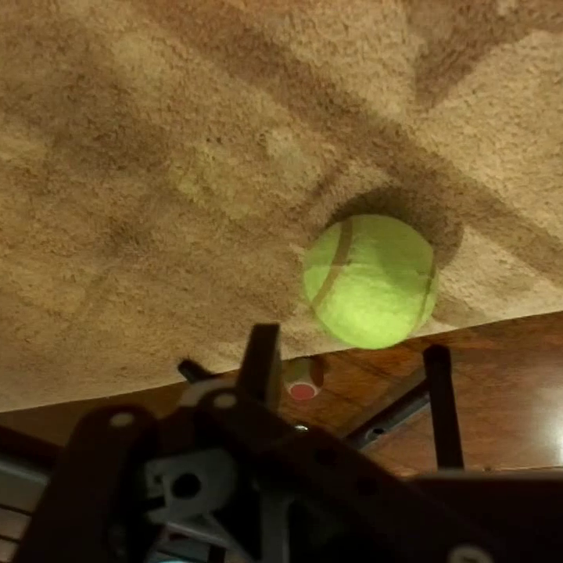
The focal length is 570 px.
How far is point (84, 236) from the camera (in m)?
0.298
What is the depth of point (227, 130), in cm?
25.1
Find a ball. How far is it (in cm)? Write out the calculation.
Pixel: (371, 282)
Edges: (369, 214), (369, 349)
Apparent size = 349 − 214 = 135 px
Actual size ≈ 6.1 cm
Depth = focal length × actual size / apparent size = 570 × 6.1 / 135 = 25.8 cm
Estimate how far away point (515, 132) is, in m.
0.245
